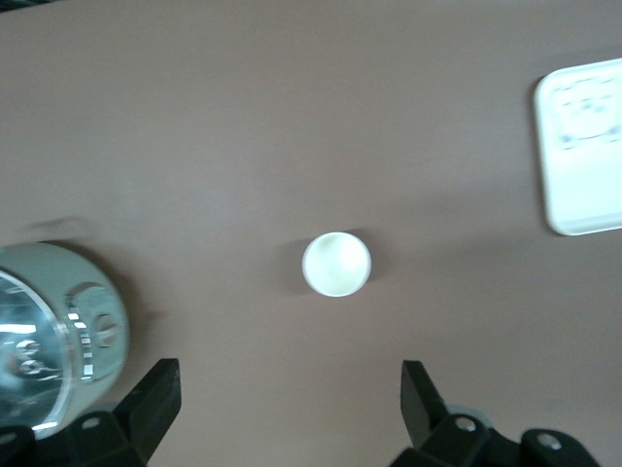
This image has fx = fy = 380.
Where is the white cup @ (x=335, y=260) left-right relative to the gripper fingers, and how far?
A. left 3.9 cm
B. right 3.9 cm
B.
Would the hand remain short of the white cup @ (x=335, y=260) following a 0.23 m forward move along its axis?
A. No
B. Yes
B.
